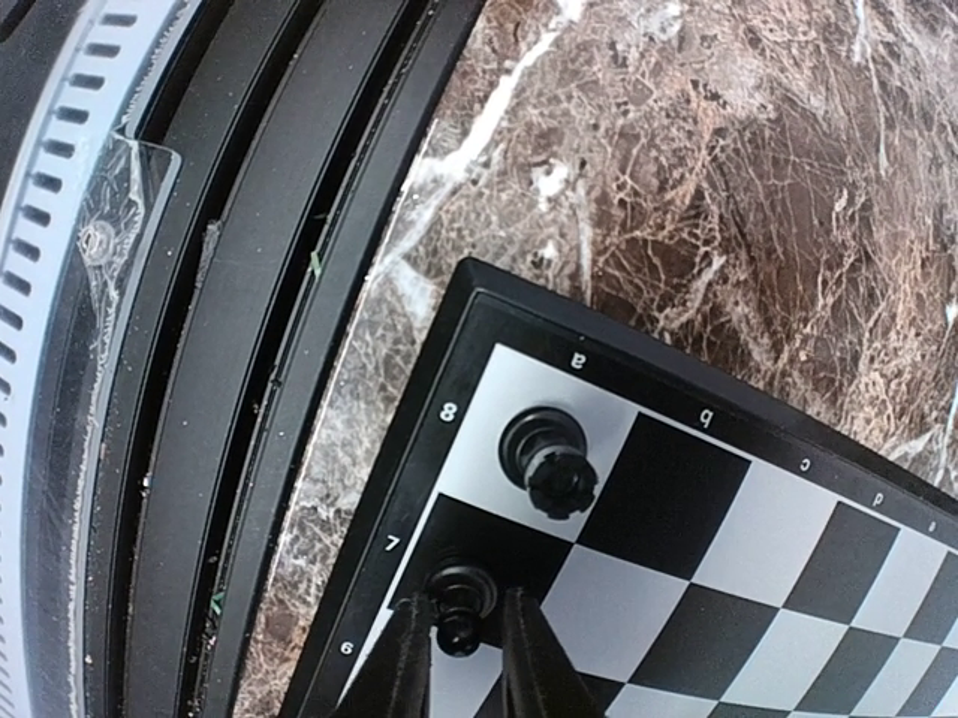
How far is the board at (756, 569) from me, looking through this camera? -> 0.104 m
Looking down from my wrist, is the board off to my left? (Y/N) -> N
